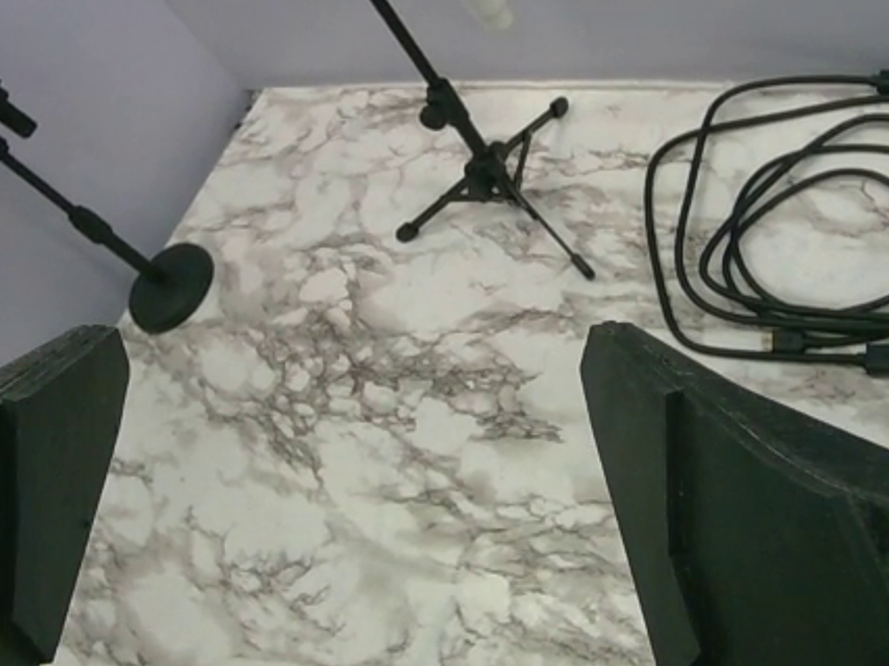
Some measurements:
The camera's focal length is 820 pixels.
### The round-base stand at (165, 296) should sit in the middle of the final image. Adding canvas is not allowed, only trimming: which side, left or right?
right

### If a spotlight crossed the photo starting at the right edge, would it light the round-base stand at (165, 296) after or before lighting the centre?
after

